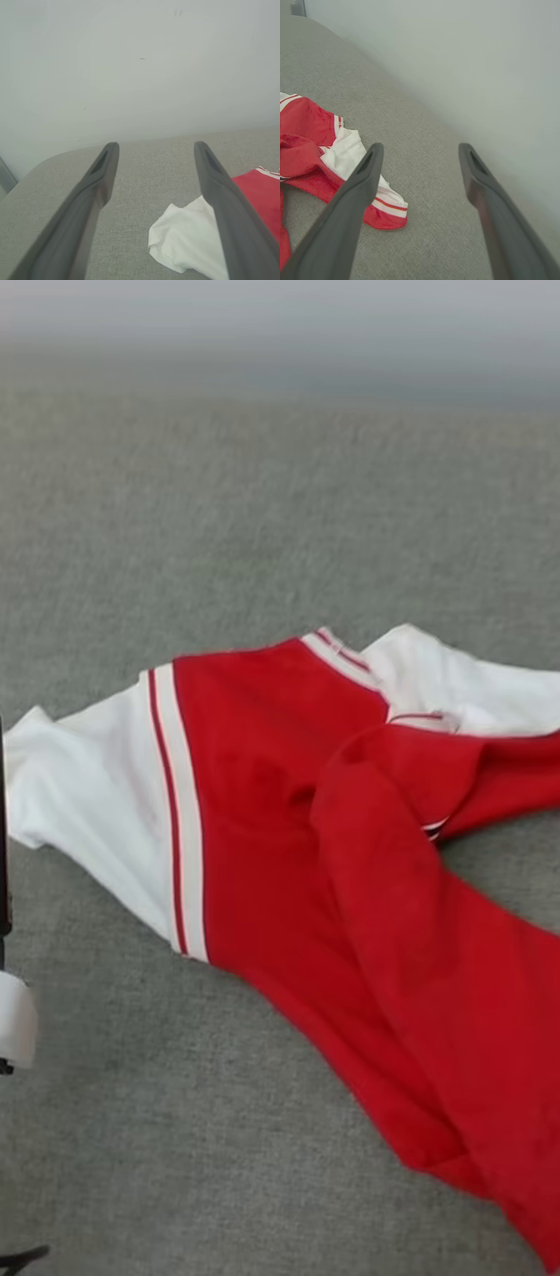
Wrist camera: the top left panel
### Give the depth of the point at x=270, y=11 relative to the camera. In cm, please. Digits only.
39.7

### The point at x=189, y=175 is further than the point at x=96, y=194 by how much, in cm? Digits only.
22.7

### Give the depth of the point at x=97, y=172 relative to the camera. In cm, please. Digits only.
8.4

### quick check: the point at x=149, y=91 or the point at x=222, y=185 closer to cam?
point at x=222, y=185

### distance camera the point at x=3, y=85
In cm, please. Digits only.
61.5

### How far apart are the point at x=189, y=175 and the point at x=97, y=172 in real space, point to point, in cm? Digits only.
24.5

